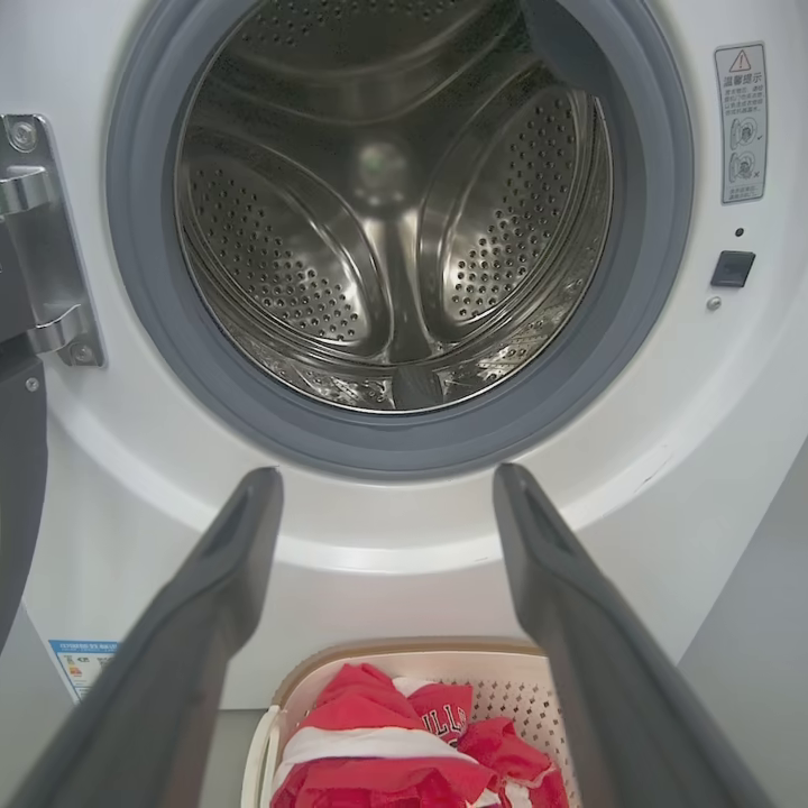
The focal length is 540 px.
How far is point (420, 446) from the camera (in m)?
0.415
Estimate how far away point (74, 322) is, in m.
0.330
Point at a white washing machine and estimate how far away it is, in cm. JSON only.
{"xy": [800, 369], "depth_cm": 36.2}
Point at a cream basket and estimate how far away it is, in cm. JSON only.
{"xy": [525, 675], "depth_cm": 50.4}
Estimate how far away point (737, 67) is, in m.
0.282
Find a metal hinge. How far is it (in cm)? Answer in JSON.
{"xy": [45, 240], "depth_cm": 30.2}
